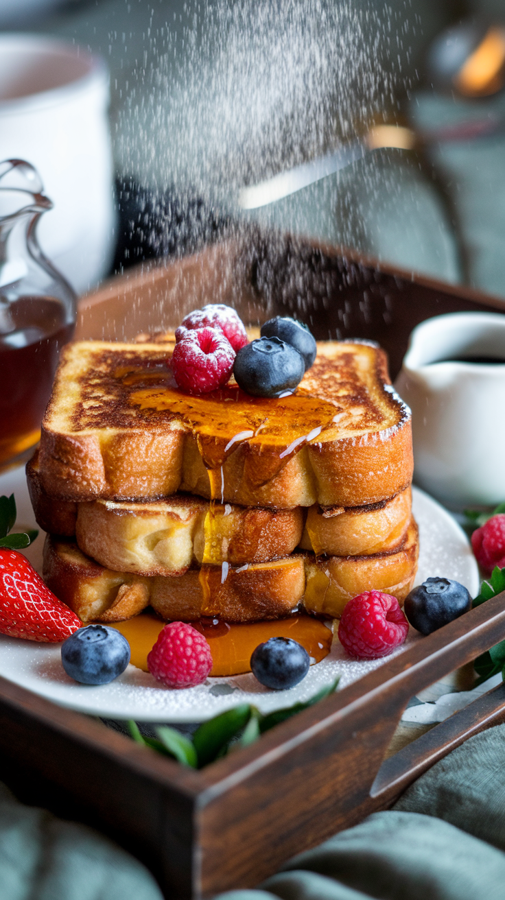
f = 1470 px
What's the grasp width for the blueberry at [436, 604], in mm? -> approximately 20mm
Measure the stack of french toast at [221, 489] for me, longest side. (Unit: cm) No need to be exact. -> approximately 12cm
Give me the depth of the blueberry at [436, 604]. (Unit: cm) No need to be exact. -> approximately 44cm
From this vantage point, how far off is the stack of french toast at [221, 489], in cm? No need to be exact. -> approximately 45cm
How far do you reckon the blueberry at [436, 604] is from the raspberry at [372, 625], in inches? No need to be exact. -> approximately 1in
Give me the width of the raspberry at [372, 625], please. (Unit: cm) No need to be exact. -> approximately 2cm
